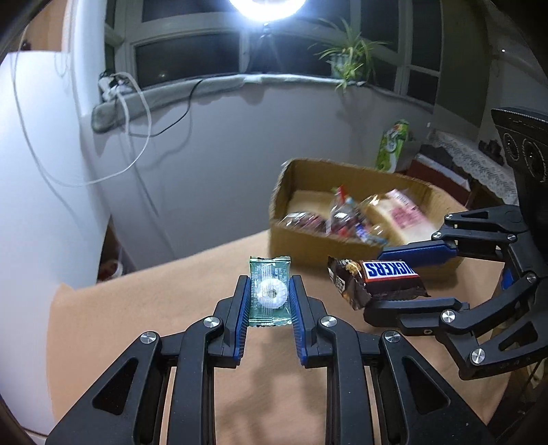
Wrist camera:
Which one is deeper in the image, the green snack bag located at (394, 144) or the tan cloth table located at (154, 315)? green snack bag
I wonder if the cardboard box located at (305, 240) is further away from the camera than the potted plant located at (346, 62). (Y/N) N
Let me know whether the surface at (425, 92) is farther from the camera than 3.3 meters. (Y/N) N
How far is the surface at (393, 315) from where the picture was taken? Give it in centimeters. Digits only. 9.3
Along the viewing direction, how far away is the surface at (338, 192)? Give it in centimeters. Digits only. 24.9
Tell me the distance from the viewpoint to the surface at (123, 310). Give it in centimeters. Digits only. 18.0
